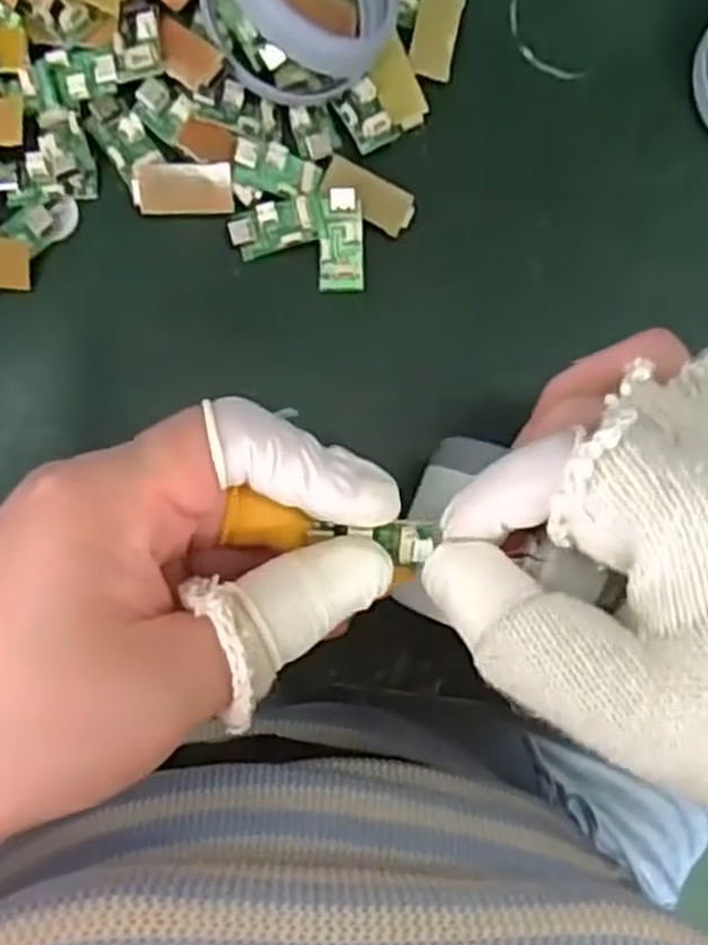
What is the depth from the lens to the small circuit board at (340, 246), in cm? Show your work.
Opposite edges: (339, 186), (342, 292)
Physical size across the view ~ 3.7 cm
Size in pixels = sqrt((342 - 339)**2 + (292 - 186)**2) = 106 px
Focal length ~ 880 px
Depth = focal length * physical size / size in pixels = 880 * 3.7 / 106 = 30.7 cm
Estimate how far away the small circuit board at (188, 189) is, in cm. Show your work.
Opposite edges: (129, 187), (233, 187)
Physical size across the view ~ 3.4 cm
Size in pixels = 233 - 129 = 104 px
Depth = focal length * physical size / size in pixels = 880 * 3.4 / 104 = 28.8 cm
